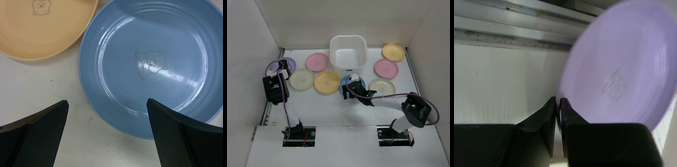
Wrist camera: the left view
Measured from the camera, point (82, 64) is 19.1 centimetres away.
The estimated distance from the blue plate @ (153, 59) to point (82, 64) is 10.0 centimetres.
The camera is separated from point (109, 79) by 20.2 centimetres.
The depth of the blue plate @ (153, 59) is 19.8 centimetres.
